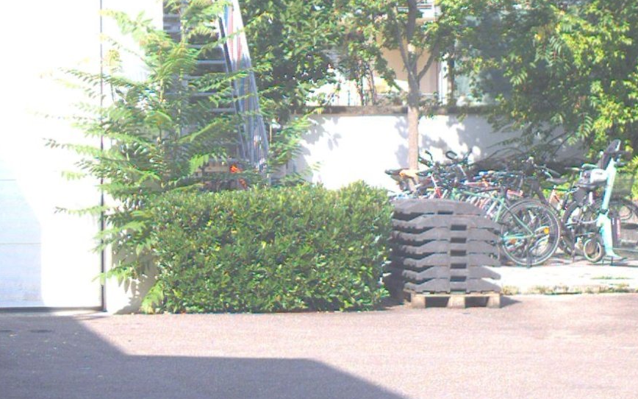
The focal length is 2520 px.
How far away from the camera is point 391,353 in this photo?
17.9 metres

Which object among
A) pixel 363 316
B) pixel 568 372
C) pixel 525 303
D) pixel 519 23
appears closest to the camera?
pixel 568 372

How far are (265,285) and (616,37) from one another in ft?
36.9

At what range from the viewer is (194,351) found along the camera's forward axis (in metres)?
18.0

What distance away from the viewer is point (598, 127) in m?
32.3

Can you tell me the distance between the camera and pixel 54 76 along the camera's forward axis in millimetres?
24283

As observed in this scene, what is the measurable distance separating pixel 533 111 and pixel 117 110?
10530 millimetres

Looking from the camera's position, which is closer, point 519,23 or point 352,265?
point 352,265

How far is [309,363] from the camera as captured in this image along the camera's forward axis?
17.1 meters

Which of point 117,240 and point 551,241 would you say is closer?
point 117,240

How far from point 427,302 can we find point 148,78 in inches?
132

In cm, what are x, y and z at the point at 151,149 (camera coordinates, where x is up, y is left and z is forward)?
(47, 157, 2363)

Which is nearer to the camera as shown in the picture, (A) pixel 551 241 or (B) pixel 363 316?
(B) pixel 363 316

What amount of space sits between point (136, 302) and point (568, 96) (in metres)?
11.4

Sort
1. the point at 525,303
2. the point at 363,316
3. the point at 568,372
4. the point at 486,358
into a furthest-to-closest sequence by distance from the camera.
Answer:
the point at 525,303 > the point at 363,316 > the point at 486,358 > the point at 568,372

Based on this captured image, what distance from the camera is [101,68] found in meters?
24.3

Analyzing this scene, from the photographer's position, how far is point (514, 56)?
32939 mm

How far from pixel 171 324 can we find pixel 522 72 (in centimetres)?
1689

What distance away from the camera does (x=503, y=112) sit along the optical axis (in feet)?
118

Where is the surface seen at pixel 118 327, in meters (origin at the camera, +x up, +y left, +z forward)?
(-1.02, 1.61, 20.21)

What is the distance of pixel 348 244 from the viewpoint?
72.2 ft

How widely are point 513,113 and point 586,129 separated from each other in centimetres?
328

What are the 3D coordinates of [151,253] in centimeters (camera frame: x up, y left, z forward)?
(-50, 159, 2377)
